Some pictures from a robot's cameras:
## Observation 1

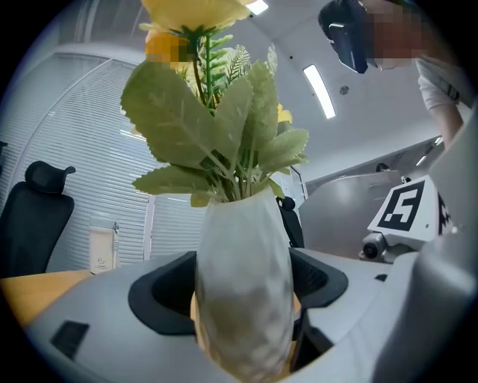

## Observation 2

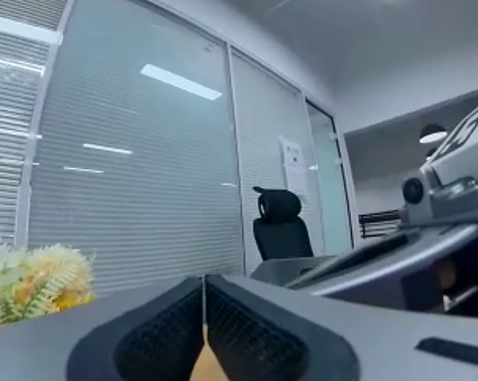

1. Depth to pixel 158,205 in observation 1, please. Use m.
0.564 metres
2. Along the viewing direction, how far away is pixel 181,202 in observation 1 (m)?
0.674 metres
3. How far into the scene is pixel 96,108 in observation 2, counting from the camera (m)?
0.821 metres
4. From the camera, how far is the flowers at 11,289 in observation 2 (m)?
0.127 metres
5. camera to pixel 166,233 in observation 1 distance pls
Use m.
0.556 metres
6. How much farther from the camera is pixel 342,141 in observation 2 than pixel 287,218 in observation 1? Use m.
2.158 metres
